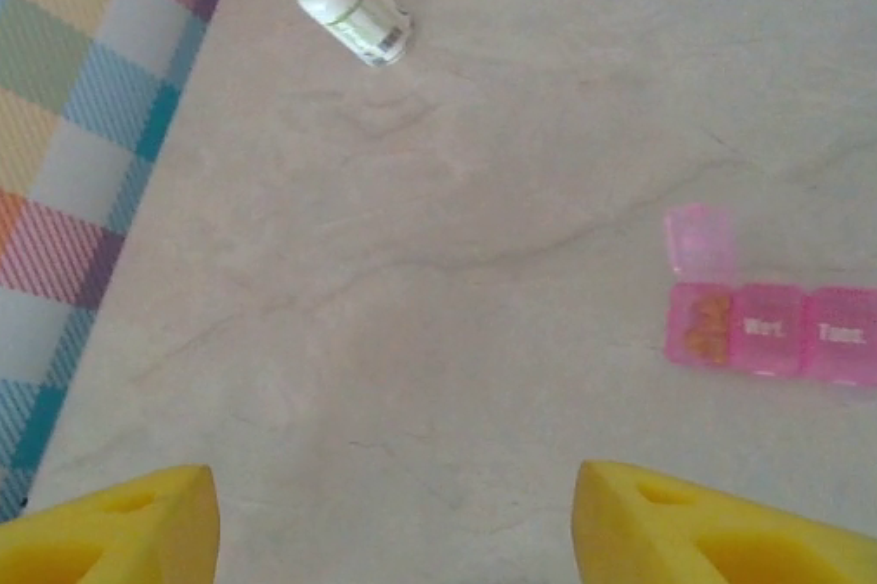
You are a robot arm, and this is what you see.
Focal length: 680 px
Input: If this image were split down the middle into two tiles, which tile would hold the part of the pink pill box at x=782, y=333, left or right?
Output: right
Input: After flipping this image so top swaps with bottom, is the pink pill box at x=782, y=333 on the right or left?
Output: right
